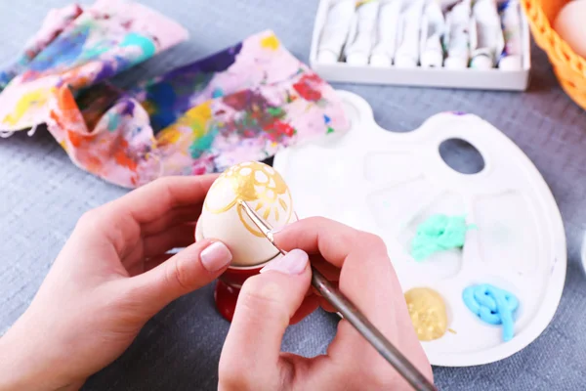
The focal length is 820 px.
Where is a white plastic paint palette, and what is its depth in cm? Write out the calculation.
Pixel: (429, 188)
Endpoints: (326, 138), (558, 302)
Size in pixels = √((558 − 326)² + (302 − 138)²) = 284 px
True size ≈ 18.0 cm
Distance from the camera = focal length × true size / size in pixels = 820 × 18.0 / 284 = 52.0 cm
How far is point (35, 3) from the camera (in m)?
0.711
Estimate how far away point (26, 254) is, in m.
0.531
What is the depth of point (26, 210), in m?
0.557
